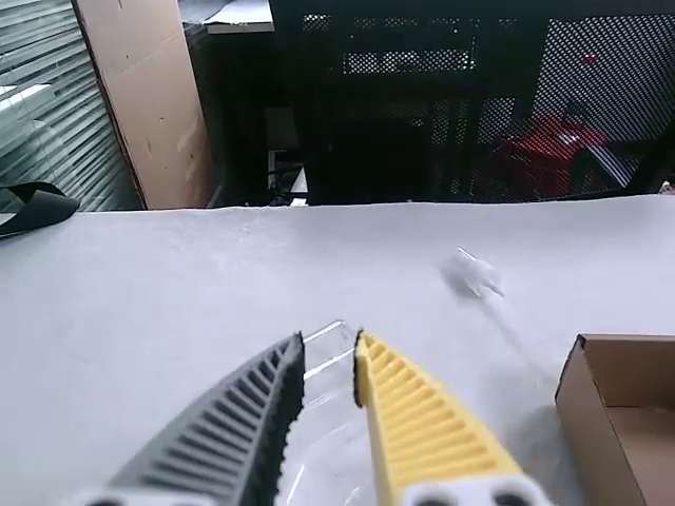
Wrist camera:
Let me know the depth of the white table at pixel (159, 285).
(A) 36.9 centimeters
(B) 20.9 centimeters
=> (A)
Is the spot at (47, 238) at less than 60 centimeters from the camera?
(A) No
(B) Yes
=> (B)
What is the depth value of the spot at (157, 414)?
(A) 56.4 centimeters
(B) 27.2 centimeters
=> (B)
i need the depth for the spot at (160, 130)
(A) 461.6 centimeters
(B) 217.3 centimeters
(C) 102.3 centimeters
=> (C)
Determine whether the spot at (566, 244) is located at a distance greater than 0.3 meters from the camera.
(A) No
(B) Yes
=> (B)
